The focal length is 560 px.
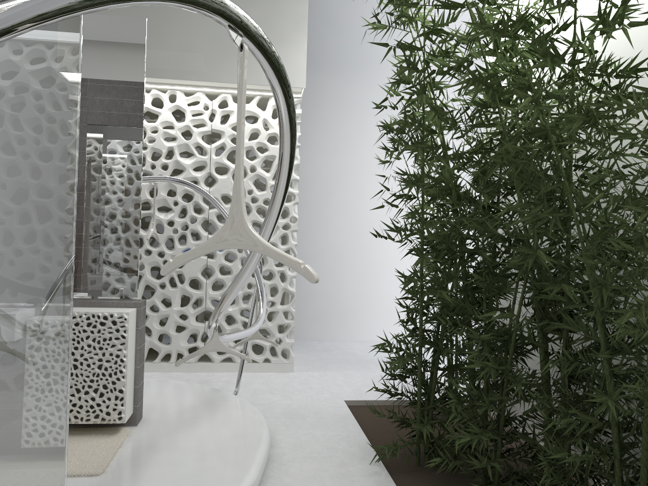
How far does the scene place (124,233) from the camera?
3948 mm

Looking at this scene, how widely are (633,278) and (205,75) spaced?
184 inches

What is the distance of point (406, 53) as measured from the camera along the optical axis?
8.89 metres

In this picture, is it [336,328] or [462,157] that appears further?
[336,328]

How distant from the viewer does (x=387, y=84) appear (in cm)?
884

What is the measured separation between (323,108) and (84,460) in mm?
6593

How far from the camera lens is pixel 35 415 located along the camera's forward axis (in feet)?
6.48

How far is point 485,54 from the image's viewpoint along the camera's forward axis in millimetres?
3128

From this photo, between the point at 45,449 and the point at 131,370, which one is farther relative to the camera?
the point at 131,370

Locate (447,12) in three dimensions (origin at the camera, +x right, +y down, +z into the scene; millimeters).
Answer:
(1969, -3679, 8976)

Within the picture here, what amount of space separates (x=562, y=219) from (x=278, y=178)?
68.5 inches

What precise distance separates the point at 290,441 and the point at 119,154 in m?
2.38

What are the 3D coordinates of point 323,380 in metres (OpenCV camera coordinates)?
(0.00, 1.47, 5.99)

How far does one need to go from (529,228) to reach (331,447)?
6.62ft

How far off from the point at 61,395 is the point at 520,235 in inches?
95.3

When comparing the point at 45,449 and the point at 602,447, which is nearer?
the point at 45,449

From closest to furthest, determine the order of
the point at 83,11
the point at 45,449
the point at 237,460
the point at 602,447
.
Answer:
the point at 83,11 < the point at 45,449 < the point at 602,447 < the point at 237,460

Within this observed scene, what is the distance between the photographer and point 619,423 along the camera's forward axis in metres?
2.88

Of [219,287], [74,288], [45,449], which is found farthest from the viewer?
[219,287]

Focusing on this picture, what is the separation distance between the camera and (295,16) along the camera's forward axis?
19.6 feet

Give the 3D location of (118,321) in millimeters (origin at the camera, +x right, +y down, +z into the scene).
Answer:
(-1308, 496, 3563)

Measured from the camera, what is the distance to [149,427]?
12.5 ft

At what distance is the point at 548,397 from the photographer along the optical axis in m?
3.09
